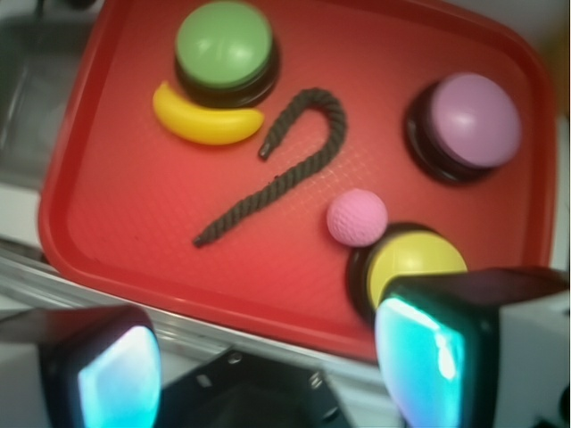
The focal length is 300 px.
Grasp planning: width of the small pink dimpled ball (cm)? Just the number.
4.2
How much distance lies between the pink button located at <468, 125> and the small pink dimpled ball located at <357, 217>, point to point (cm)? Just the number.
10.6
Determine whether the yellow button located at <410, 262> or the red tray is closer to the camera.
yellow button
